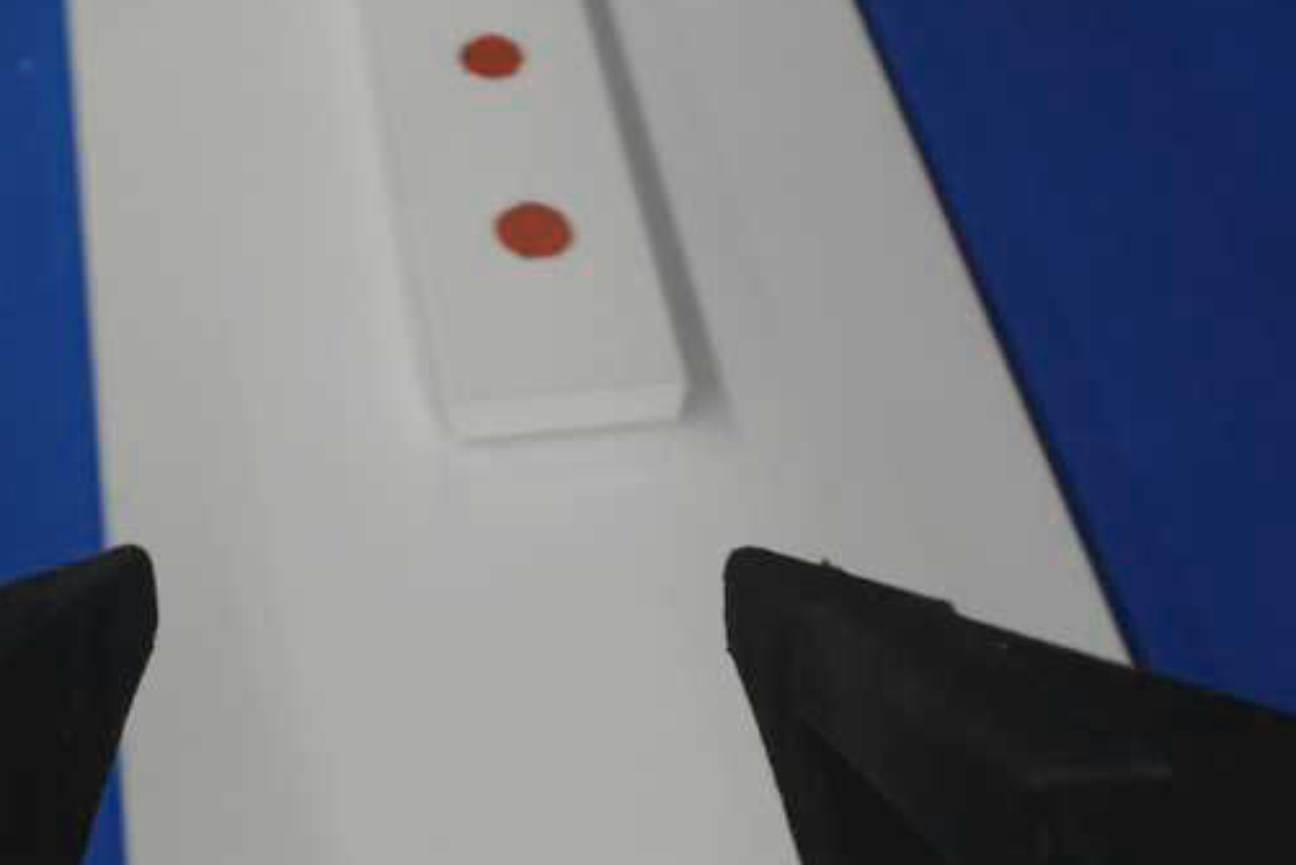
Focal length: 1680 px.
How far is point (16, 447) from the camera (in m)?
0.395
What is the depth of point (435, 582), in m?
0.371
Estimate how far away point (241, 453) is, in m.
0.391
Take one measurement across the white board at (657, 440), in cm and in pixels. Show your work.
Real size ≈ 21.4 cm
Endpoints: (104, 478), (1024, 415)
Apparent size = √((1024 − 104)² + (478 − 415)²) = 922 px
